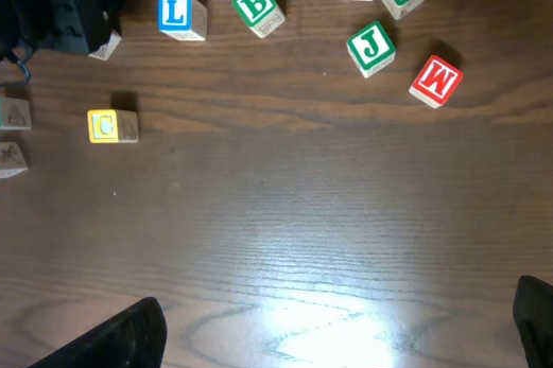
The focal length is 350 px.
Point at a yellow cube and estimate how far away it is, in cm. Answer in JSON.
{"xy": [114, 123], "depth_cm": 31.5}
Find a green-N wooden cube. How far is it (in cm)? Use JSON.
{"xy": [370, 47], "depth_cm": 27.7}
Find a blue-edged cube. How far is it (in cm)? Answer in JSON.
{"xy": [185, 30], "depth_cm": 29.5}
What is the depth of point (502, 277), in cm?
31.6
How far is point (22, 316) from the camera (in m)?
0.395
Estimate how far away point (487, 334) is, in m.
0.325
